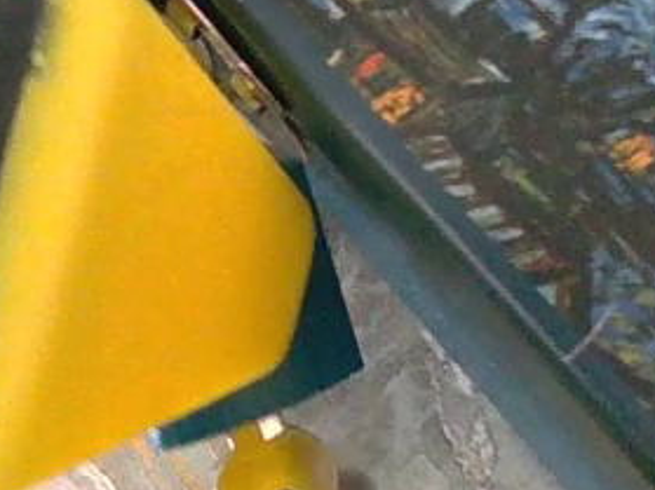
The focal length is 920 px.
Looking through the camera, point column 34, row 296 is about 51 millimetres away.
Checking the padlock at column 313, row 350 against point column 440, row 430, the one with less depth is the padlock at column 313, row 350.
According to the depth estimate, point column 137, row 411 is 62 millimetres from the camera.
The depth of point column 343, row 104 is 70 millimetres.
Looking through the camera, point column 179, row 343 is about 66 millimetres away.
